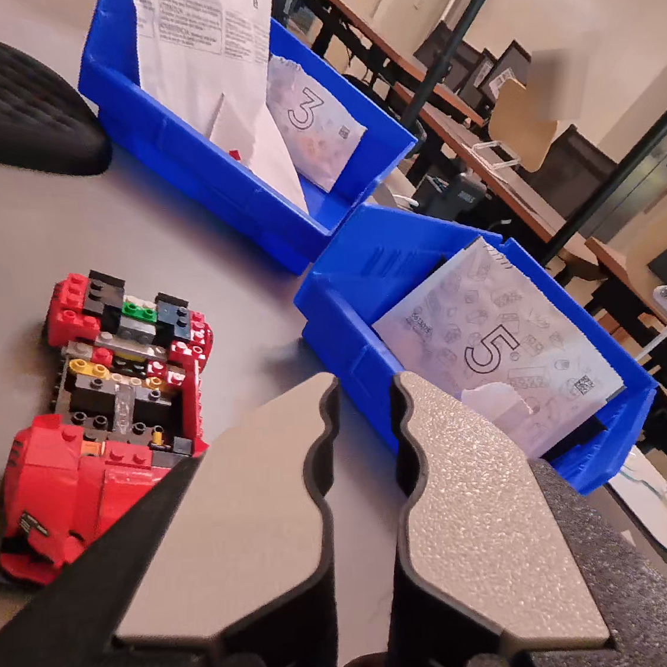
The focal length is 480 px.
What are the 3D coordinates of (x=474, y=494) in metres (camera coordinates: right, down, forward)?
(0.026, 0.030, 0.081)

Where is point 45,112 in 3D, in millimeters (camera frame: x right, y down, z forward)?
(-181, -134, 350)

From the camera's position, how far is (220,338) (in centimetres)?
30.6

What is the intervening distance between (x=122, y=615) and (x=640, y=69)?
554.8 centimetres

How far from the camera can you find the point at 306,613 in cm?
6.5

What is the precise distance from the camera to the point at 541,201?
7.709ft

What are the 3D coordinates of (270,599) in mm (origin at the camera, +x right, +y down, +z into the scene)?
(-9, 38, 63)

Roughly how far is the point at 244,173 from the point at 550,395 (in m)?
0.276

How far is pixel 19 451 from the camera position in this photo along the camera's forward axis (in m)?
0.163

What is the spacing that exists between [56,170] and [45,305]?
130 mm

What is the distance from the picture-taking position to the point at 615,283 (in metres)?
1.673

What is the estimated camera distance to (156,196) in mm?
392

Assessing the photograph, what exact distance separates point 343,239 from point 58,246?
16.1cm

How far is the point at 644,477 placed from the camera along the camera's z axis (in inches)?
20.02

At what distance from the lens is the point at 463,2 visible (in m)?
5.471

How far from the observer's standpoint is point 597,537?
7.1 centimetres

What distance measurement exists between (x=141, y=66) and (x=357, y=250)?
21.3cm
